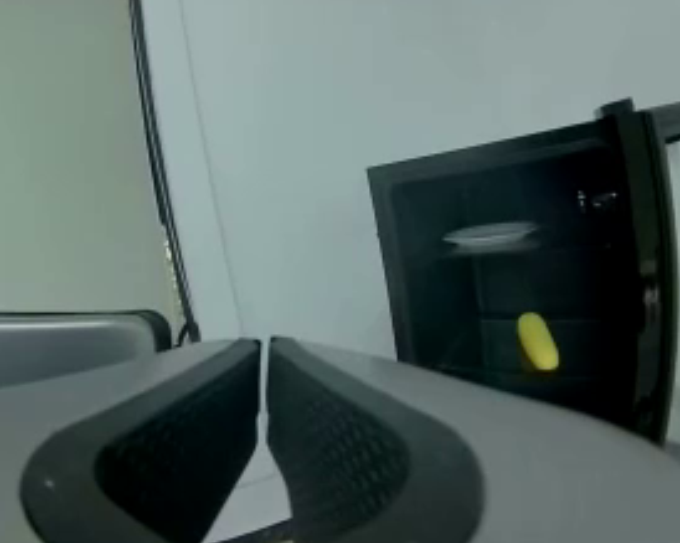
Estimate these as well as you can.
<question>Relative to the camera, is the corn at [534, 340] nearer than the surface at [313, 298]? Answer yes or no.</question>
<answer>yes</answer>
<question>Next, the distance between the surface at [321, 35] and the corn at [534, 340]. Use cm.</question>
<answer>~91.7 centimetres</answer>
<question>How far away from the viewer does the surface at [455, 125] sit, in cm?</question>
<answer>Roughly 117.2 centimetres.</answer>
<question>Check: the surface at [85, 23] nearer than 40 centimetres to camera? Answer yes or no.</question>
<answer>no</answer>
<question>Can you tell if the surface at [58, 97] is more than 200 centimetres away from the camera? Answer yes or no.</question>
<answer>no</answer>
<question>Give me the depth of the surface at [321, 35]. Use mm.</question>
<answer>It's about 926 millimetres away.</answer>
